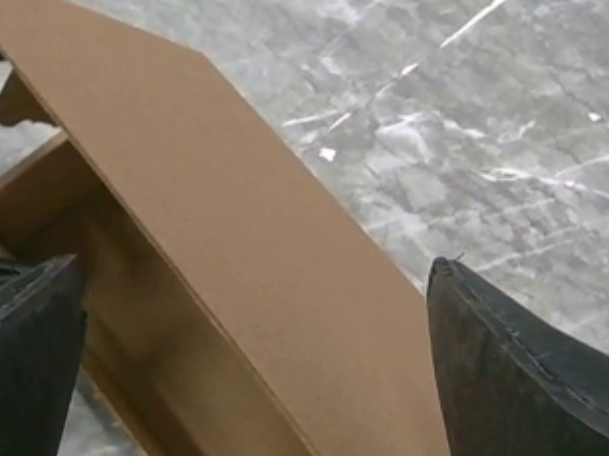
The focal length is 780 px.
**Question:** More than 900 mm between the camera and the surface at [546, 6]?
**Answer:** Nope.

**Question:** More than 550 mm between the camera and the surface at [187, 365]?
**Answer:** Nope.

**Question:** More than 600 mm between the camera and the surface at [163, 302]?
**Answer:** Nope.

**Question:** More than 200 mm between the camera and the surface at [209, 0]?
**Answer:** Yep.

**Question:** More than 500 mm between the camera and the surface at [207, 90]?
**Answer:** Nope.

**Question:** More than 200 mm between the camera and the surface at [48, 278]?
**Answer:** Nope.

